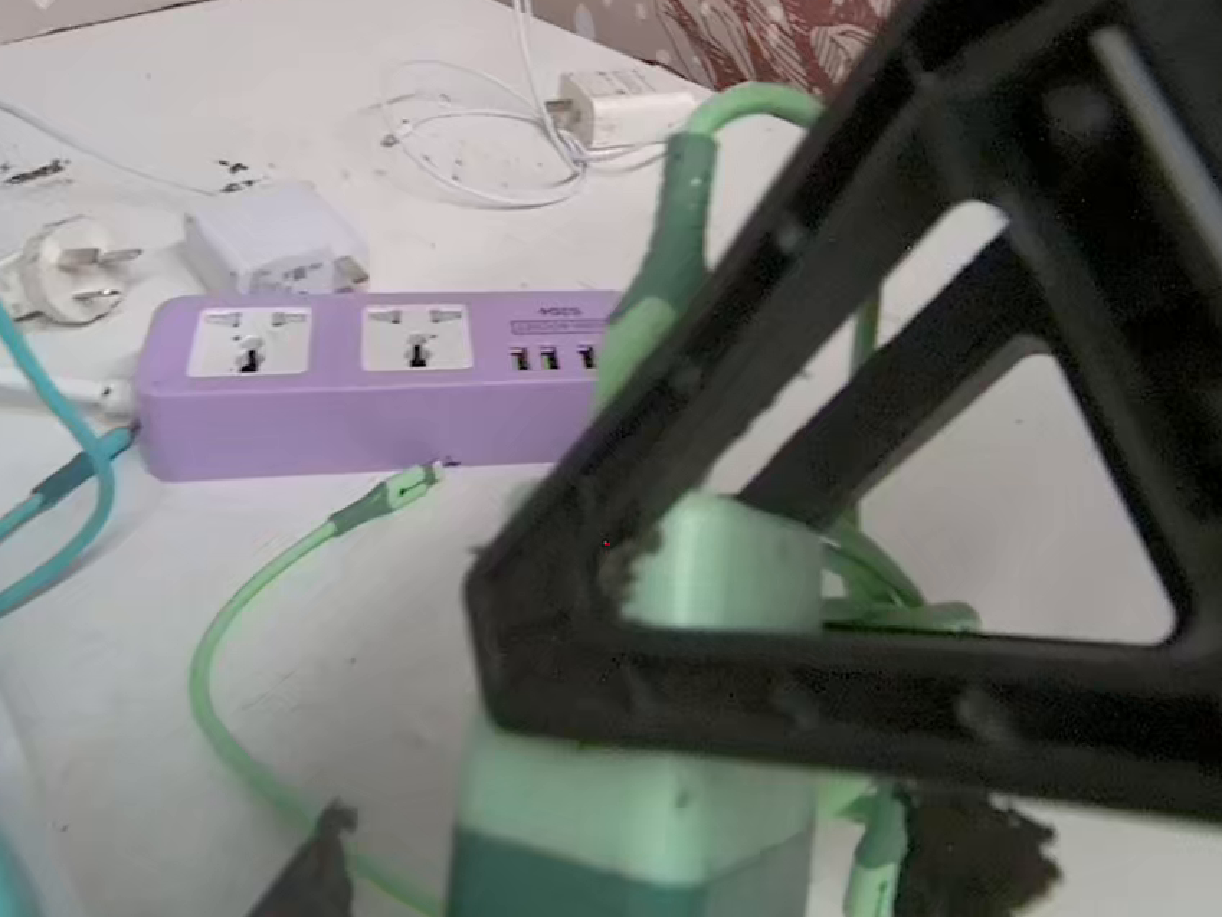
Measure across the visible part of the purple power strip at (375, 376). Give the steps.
Physical size: about 5.5 cm
Endpoints: (374, 294), (378, 470)
Size in the image = sqrt((378 - 374)^2 + (470 - 294)^2) = 176 px
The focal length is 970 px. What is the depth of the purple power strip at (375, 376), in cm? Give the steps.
Distance = focal length * physical size / size in the image = 970 * 5.5 / 176 = 30.3 cm
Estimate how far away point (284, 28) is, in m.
0.590
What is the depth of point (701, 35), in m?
0.670
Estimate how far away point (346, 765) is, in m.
0.228
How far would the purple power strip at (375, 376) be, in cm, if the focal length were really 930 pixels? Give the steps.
Distance = focal length * physical size / size in the image = 930 * 5.5 / 176 = 29.1 cm
